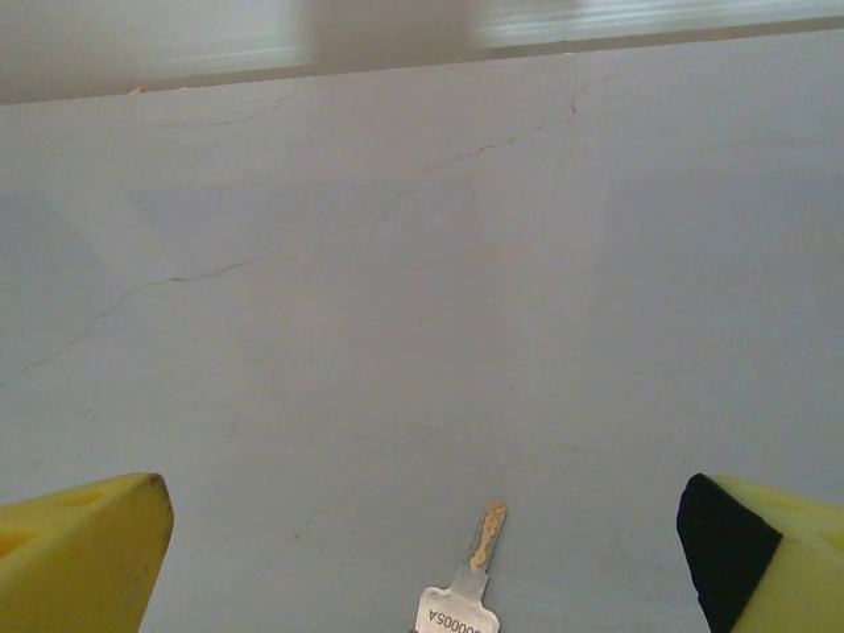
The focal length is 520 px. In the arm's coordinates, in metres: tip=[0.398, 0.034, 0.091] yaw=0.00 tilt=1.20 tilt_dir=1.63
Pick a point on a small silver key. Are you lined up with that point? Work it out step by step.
Small silver key: at (455, 609)
Where the gripper would land if lowered vertically: (467, 607)
Offset right in the image ≈ -0.003 m
Offset up in the image ≈ 0.000 m
Image right, in the arm's axes = (cos(yaw), sin(yaw)) = (cos(0.00), sin(0.00)) = (1.000, 0.000)
Image up, in the arm's axes = (-sin(yaw), cos(yaw)) = (0.000, 1.000)
Move = offset right × image right + offset up × image up = -0.003 × (1.000, 0.000) + 0.000 × (0.000, 1.000) = (-0.003, 0.000) m
New position = tip + move = (0.398, 0.034) + (-0.003, 0.000) = (0.395, 0.034) m
Distance to move = √((-0.003)² + 0.000²) = 0.003 m
Lined up (within 0.02 m)? 0.003 < 0.02, so yes
